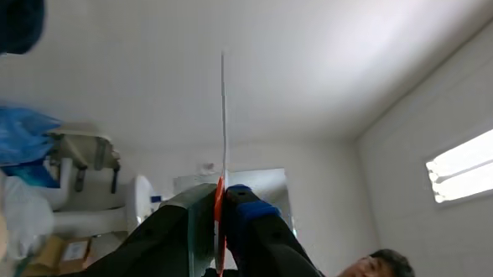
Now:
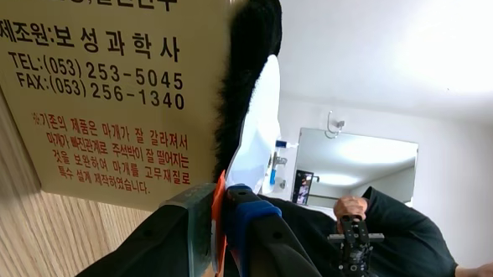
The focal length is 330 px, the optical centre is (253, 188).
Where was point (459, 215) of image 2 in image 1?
[336, 222]
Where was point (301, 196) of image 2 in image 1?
hidden
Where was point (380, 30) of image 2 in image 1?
[211, 79]
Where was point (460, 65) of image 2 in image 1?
[291, 96]
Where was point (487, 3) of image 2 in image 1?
[288, 46]
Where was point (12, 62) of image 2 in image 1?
out of view
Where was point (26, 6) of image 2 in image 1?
out of view
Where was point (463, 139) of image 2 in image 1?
[319, 155]
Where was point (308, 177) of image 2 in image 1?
hidden
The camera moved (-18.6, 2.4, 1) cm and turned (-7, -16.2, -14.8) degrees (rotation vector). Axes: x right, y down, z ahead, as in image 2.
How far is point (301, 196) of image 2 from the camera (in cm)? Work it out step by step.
Same point in image 1: hidden, so can't triangulate
Estimated depth ≈ 261.4 cm
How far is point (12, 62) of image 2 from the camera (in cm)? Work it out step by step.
Same point in image 1: out of view, so can't triangulate
Estimated depth ≈ 13.2 cm
